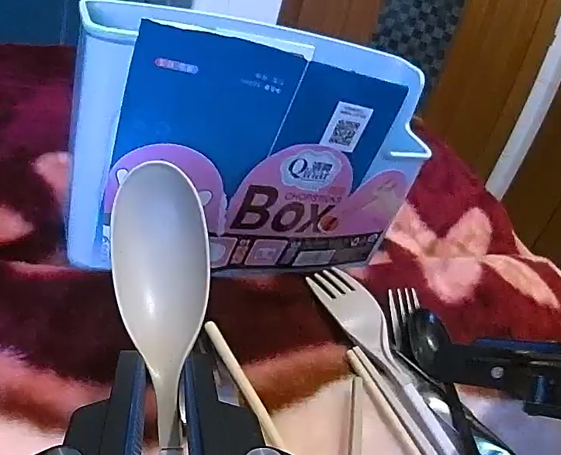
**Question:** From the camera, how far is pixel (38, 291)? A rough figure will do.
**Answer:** Approximately 19 centimeters.

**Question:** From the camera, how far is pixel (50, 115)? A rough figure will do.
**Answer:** Approximately 31 centimeters.

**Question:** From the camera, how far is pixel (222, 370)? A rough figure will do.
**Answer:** Approximately 19 centimeters.

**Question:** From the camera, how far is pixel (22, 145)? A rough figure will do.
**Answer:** Approximately 27 centimeters.

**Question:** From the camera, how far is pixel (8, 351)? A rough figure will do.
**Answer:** Approximately 16 centimeters.

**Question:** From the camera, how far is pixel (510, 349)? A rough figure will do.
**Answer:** Approximately 19 centimeters.

